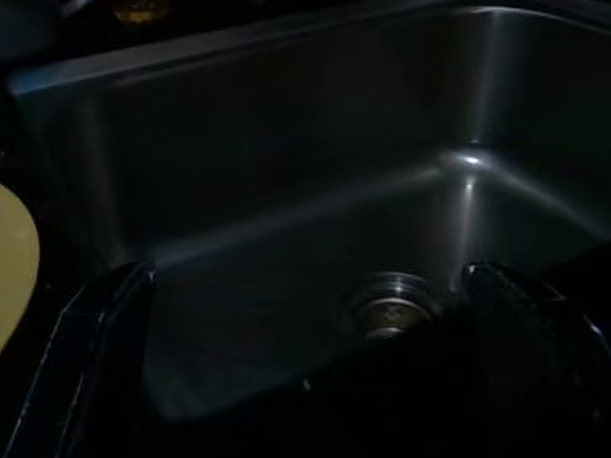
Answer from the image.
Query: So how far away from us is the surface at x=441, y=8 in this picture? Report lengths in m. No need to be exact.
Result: That's 0.64 meters.
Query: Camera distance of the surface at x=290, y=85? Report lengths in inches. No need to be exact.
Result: About 23 inches.
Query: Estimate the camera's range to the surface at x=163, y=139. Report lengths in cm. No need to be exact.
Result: 55 centimeters, roughly.
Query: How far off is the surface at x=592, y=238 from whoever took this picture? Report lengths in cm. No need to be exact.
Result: It's 63 centimeters away.
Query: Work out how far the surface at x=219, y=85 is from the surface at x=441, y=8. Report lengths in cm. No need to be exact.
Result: Estimated: 24 centimeters.
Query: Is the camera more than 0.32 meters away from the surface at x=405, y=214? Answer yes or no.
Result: yes
